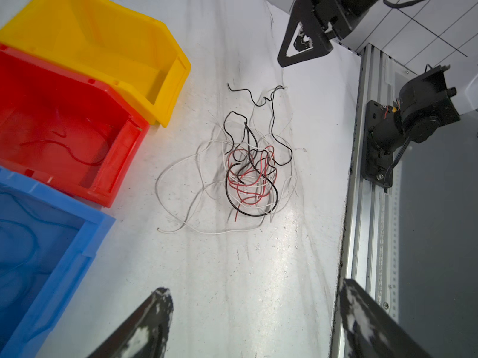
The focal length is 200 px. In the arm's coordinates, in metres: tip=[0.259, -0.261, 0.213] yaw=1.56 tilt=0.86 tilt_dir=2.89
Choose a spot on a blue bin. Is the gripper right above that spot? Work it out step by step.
Blue bin: pixel (25, 236)
Going straight down, the gripper lands at: (204, 272)
Offset right in the image ~ -0.203 m
Offset up in the image ~ 0.038 m
Image right, in the arm's axes = (cos(yaw), sin(yaw)) = (cos(1.56), sin(1.56)) = (0.011, 1.000)
Image up, in the arm's axes = (-sin(yaw), cos(yaw)) = (-1.000, 0.011)
Move = offset right * image right + offset up * image up = -0.203 * (0.011, 1.000) + 0.038 * (-1.000, 0.011) = (-0.040, -0.203) m
Target = tip + move = (0.259, -0.261) + (-0.040, -0.203) = (0.219, -0.464) m
Distance to move = sqrt((-0.040)**2 + (-0.203)**2) = 0.207 m
Lined up (within 0.02 m)? 0.207 >= 0.02, so no
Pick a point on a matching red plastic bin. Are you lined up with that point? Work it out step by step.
Matching red plastic bin: pixel (35, 117)
Going straight down, the gripper lands at: (204, 272)
Offset right in the image ~ -0.234 m
Offset up in the image ~ 0.180 m
Image right, in the arm's axes = (cos(yaw), sin(yaw)) = (cos(1.56), sin(1.56)) = (0.011, 1.000)
Image up, in the arm's axes = (-sin(yaw), cos(yaw)) = (-1.000, 0.011)
Move = offset right * image right + offset up * image up = -0.234 * (0.011, 1.000) + 0.180 * (-1.000, 0.011) = (-0.183, -0.232) m
Target = tip + move = (0.259, -0.261) + (-0.183, -0.232) = (0.076, -0.493) m
Distance to move = sqrt((-0.183)**2 + (-0.232)**2) = 0.295 m
Lined up (within 0.02 m)? 0.295 >= 0.02, so no
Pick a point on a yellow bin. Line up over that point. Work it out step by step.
Yellow bin: pixel (95, 38)
Going straight down, the gripper lands at: (204, 272)
Offset right in the image ~ -0.189 m
Offset up in the image ~ 0.314 m
Image right, in the arm's axes = (cos(yaw), sin(yaw)) = (cos(1.56), sin(1.56)) = (0.011, 1.000)
Image up, in the arm's axes = (-sin(yaw), cos(yaw)) = (-1.000, 0.011)
Move = offset right * image right + offset up * image up = -0.189 * (0.011, 1.000) + 0.314 * (-1.000, 0.011) = (-0.316, -0.186) m
Target = tip + move = (0.259, -0.261) + (-0.316, -0.186) = (-0.057, -0.447) m
Distance to move = sqrt((-0.316)**2 + (-0.186)**2) = 0.367 m
Lined up already (within 0.02 m)? 0.367 >= 0.02, so no
